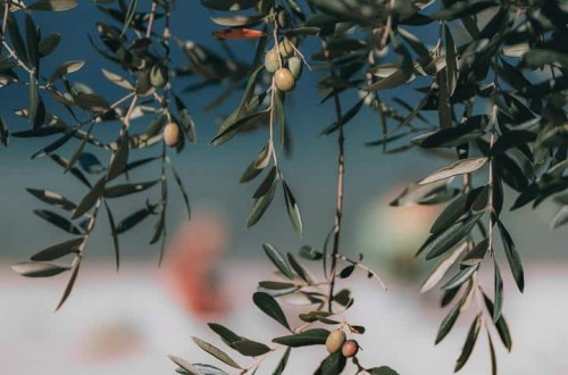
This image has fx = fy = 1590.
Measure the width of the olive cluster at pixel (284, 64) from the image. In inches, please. Approx. 1.2in
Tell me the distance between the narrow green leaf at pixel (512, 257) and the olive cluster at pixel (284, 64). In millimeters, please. Approx. 249mm
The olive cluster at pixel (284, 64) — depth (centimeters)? Approx. 133.1cm
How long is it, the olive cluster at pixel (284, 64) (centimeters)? Approx. 4.3cm
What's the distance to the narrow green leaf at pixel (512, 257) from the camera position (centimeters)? Approx. 126.9cm
